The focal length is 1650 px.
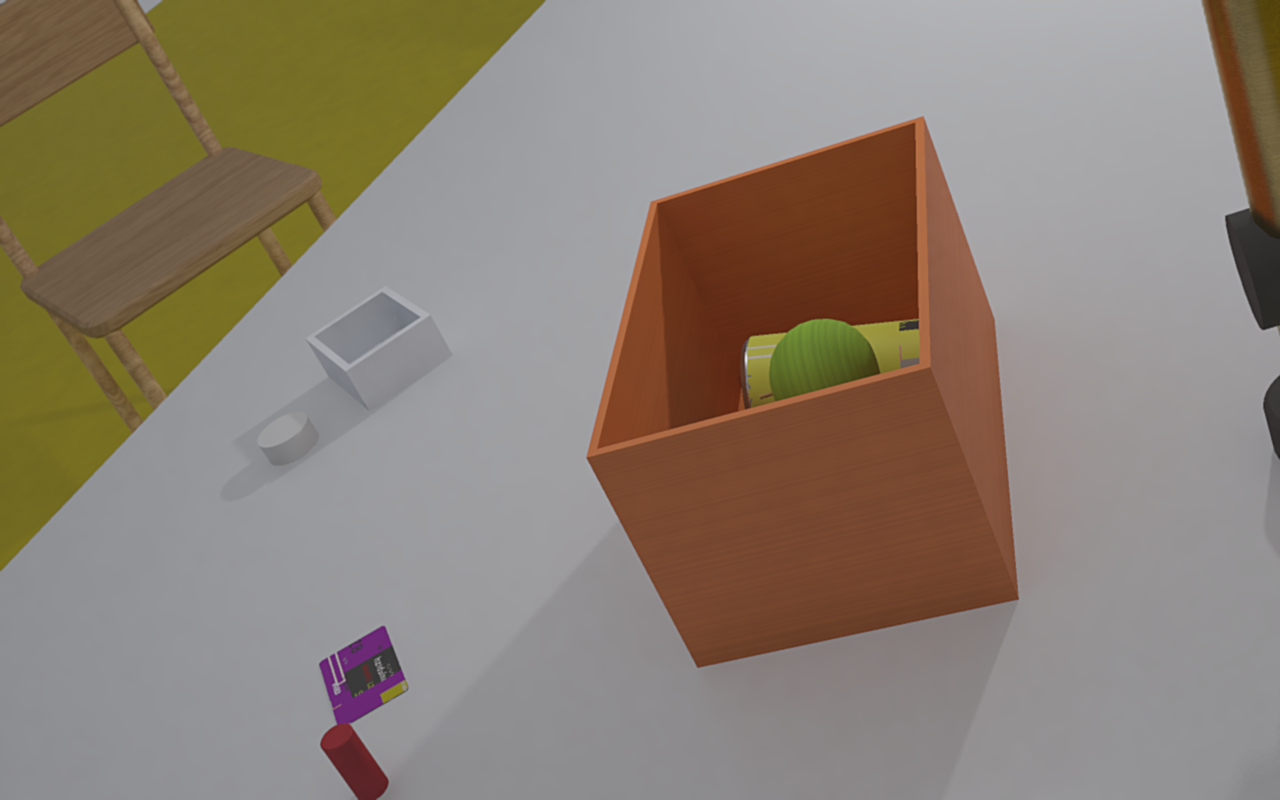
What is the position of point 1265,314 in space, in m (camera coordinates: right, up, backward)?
(0.331, 0.045, -0.874)

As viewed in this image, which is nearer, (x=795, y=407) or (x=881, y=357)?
(x=795, y=407)

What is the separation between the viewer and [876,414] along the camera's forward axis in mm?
889

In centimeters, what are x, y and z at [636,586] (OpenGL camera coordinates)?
(-0.2, -12.5, -110.8)

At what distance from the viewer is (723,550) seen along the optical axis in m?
0.958

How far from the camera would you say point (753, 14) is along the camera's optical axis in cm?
189.1

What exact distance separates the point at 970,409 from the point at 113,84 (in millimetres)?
5246

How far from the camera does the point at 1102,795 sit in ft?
2.681

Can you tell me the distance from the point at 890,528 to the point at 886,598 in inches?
2.08

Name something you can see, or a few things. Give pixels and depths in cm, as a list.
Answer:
- tray [387,358]: 146.6 cm
- cylinder [354,762]: 102.0 cm

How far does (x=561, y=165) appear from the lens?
5.763 feet

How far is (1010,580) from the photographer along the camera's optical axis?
0.944m

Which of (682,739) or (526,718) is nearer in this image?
(682,739)

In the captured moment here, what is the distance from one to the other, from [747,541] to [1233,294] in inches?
15.62

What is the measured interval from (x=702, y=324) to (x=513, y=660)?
0.280 m

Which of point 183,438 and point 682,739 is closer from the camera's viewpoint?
point 682,739

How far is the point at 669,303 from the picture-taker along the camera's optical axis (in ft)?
3.720

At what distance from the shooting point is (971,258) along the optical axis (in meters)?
1.156
